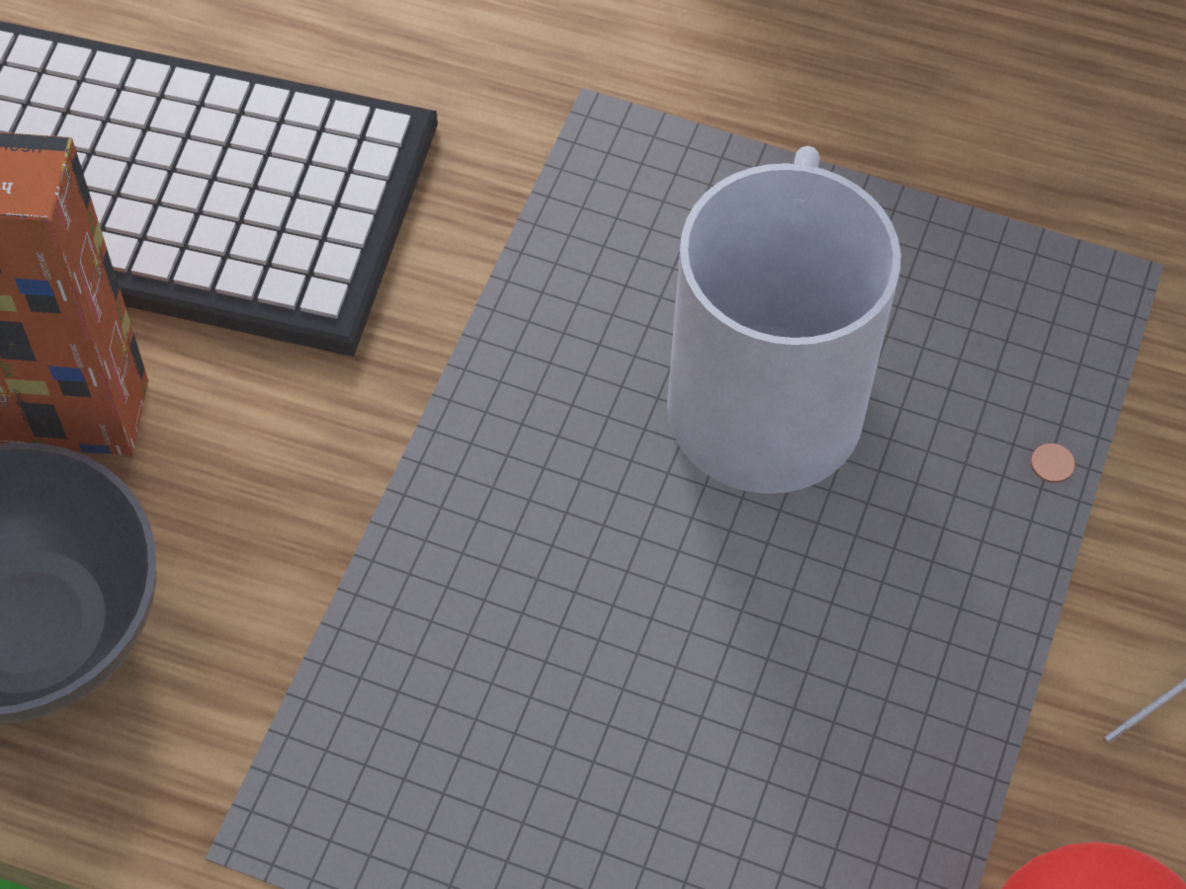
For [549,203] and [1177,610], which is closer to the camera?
[1177,610]

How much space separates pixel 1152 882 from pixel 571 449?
0.980 feet

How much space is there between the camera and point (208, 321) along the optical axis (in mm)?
928

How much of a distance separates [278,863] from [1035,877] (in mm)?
280

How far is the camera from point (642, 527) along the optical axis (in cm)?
88.5

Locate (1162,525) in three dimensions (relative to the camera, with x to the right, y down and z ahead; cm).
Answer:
(23.5, 3.3, 89.0)

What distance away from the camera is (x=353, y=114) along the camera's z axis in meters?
0.97

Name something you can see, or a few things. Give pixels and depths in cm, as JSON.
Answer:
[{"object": "coin", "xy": [1053, 462], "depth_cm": 90.0}]

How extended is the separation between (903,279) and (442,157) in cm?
21.6

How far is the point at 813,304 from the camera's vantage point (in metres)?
0.91

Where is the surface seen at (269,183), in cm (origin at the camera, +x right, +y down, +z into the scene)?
(-14.3, -11.5, 95.0)

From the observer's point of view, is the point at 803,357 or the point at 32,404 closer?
the point at 803,357

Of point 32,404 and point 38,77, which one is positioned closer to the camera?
point 32,404

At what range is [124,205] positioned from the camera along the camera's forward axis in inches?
37.12

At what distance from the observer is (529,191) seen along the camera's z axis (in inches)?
38.22

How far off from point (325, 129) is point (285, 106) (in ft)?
0.08

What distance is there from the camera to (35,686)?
842 millimetres

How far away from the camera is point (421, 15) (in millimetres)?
1022
